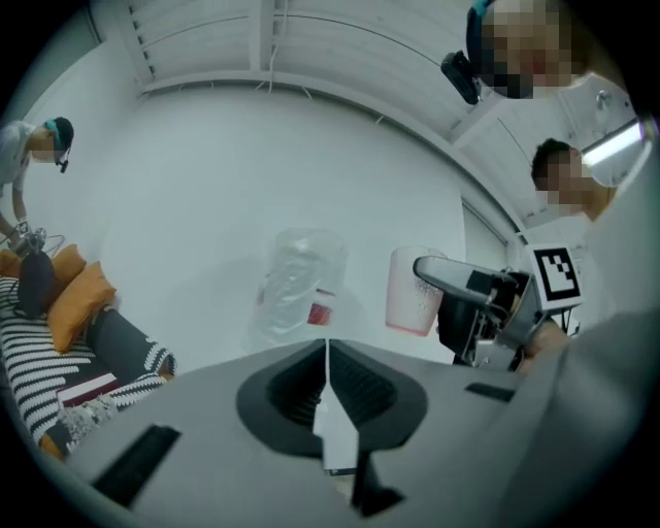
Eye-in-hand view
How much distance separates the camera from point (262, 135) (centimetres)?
81.2 cm
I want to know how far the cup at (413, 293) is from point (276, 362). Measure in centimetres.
16.2 cm
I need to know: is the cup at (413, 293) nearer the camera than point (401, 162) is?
yes
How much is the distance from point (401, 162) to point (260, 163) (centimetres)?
103.6 cm
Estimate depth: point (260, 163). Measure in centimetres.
77.0 cm
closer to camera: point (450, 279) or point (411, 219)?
point (450, 279)
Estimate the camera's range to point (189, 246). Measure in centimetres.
60.4 cm
